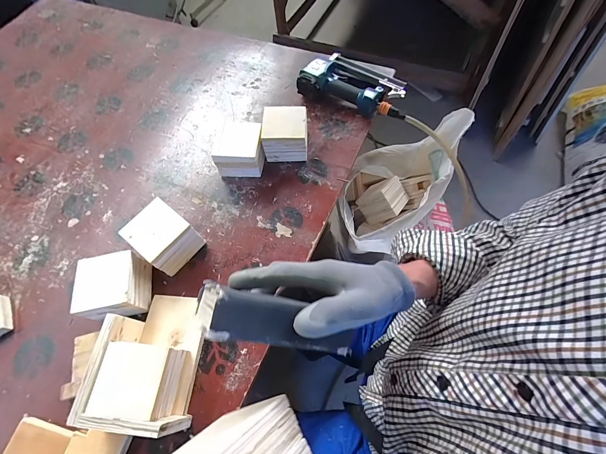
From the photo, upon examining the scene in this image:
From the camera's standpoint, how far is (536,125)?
1.42 m

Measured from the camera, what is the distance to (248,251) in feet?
1.92

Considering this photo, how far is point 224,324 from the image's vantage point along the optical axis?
23.4cm

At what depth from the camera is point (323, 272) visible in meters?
0.29

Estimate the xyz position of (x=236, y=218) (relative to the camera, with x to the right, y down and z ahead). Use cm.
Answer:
(-13.4, -1.7, 61.9)

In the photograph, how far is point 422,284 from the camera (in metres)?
0.32

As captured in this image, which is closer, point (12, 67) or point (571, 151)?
point (12, 67)

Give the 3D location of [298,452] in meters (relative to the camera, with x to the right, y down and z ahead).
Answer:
(-0.003, 0.179, 0.239)

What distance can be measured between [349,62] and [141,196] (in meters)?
0.59

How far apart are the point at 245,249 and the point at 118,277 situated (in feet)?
0.69

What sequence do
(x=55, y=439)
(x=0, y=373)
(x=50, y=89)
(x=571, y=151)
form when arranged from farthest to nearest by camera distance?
(x=571, y=151) > (x=50, y=89) > (x=0, y=373) > (x=55, y=439)

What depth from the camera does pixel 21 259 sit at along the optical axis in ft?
1.99

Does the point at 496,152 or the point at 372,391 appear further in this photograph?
the point at 496,152

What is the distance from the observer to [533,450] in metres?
0.18

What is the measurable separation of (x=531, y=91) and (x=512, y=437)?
1.53 metres

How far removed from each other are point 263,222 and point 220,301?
385mm

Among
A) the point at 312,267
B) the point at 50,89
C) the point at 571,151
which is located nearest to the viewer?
the point at 312,267

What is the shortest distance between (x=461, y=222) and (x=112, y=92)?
1370 mm

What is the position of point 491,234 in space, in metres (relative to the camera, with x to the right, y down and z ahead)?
(0.241, 0.009, 0.381)

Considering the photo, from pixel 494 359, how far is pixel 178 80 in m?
0.88

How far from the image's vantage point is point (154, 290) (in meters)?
0.55

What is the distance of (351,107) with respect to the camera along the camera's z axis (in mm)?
733

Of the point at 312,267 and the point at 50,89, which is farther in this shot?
the point at 50,89
